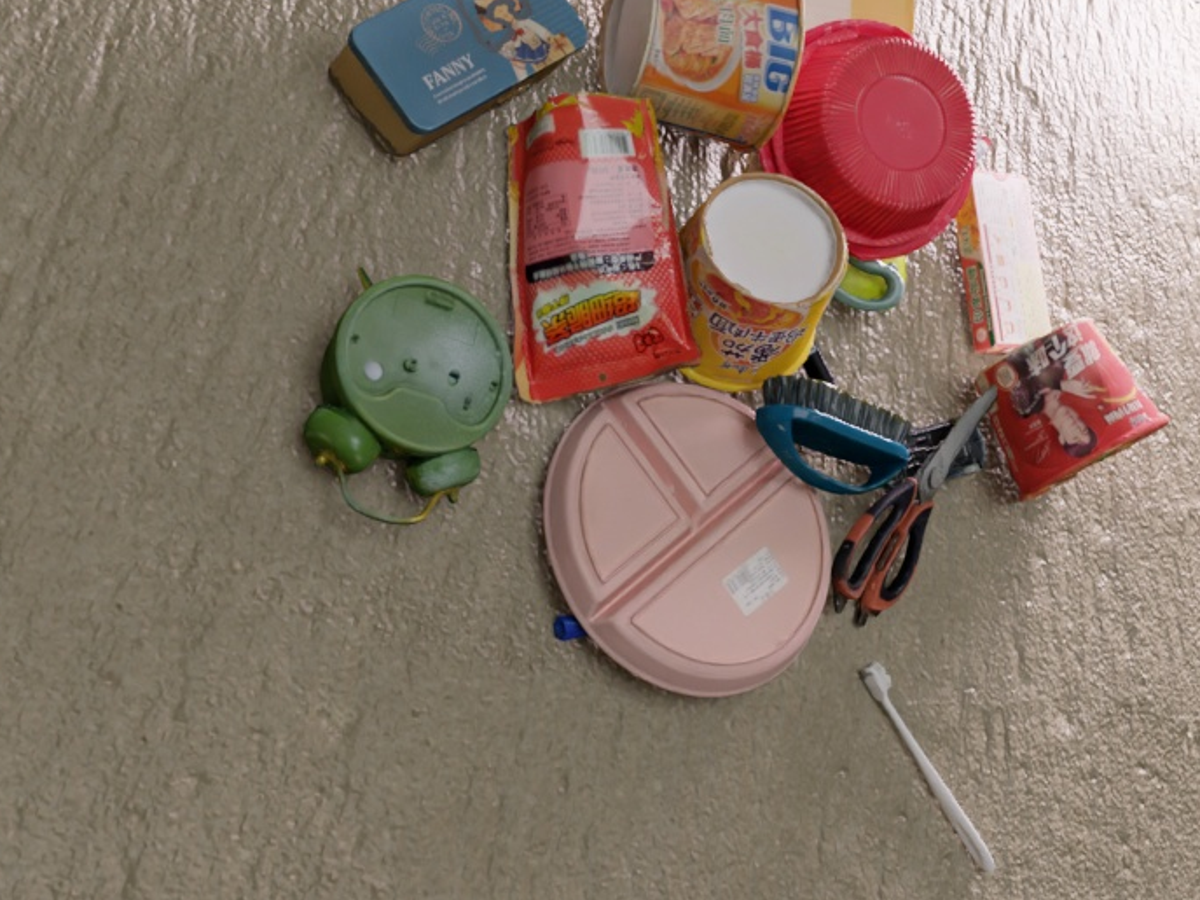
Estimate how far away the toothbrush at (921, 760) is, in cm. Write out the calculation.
Edge pixels: (867, 664), (992, 873)
True span parallel to the image plane ≈ 18.0 cm
Apparent span = √((992 − 867)² + (873 − 664)²) = 244 px
Focal length ≈ 1600 px
Depth = focal length × true span ÷ apparent span = 1600 × 18.0 ÷ 244 = 118.0 cm
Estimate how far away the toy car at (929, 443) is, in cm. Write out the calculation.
Edge pixels: (899, 439), (985, 438)
True span parallel to the image plane ≈ 6.8 cm
Apparent span = √((985 − 899)² + (439 − 438)²) = 86 px
Depth = focal length × true span ÷ apparent span = 1600 × 6.8 ÷ 86 = 126.5 cm
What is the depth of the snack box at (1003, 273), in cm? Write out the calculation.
Edge pixels: (979, 169), (1008, 351)
True span parallel to the image plane ≈ 15.7 cm
Apparent span = √((1008 − 979)² + (351 − 169)²) = 184 px
Depth = focal length × true span ÷ apparent span = 1600 × 15.7 ÷ 184 = 136.5 cm
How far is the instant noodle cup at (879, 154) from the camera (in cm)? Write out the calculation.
Edge pixels: (868, 20), (868, 260)
True span parallel to the image plane ≈ 18.4 cm
Apparent span = 260 − 20 = 240 px
Depth = focal length × true span ÷ apparent span = 1600 × 18.4 ÷ 240 = 122.7 cm
